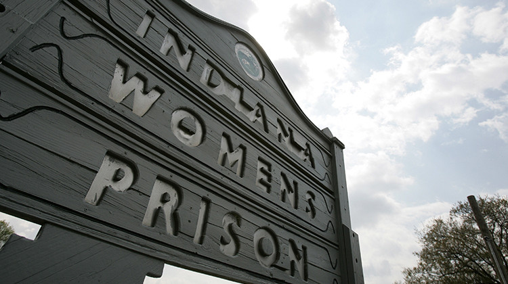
What is the longest dimension of the letter o at [261, 251]? [metres]
Answer:
Approx. 0.16 meters.
What's your best estimate of how long the letter p is? [metres]
Answer:
Approx. 0.17 meters.
Which is further off, the letter o at [261, 251] or the letter p?
Answer:
The letter o.
